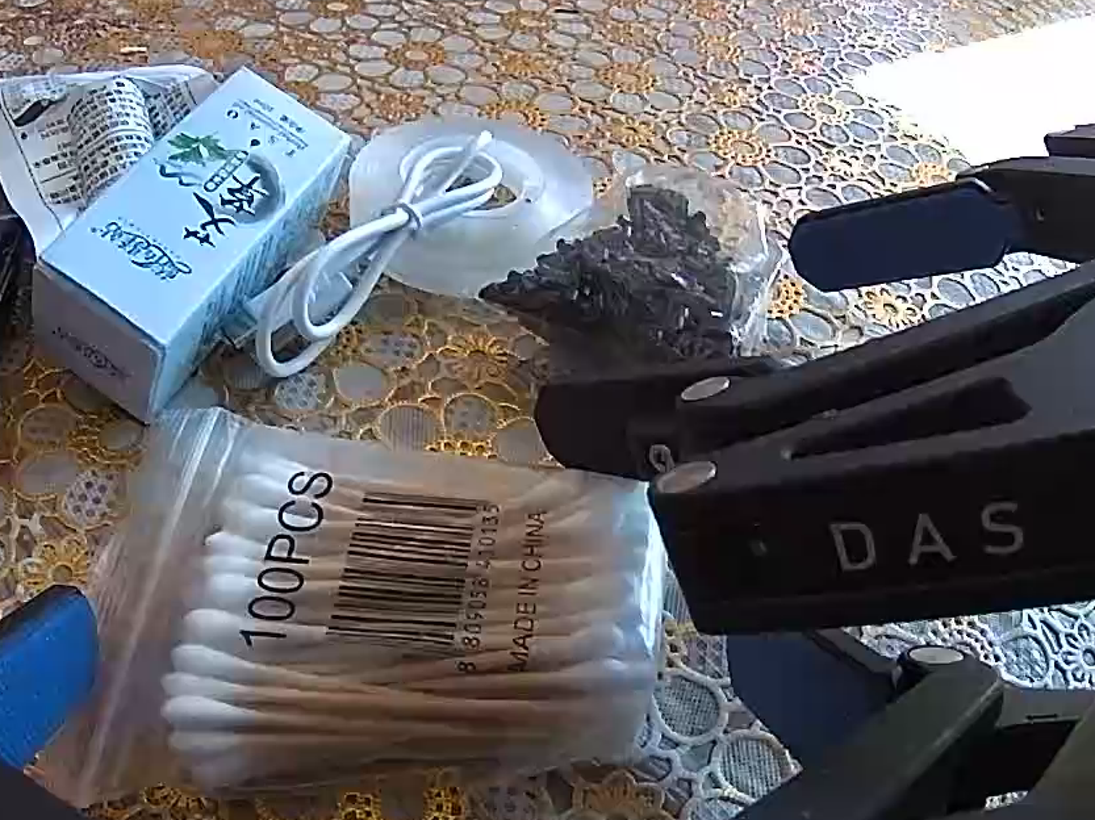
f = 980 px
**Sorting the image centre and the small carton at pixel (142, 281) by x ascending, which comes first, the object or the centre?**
the object

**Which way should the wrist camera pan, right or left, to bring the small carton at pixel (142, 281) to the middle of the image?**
left

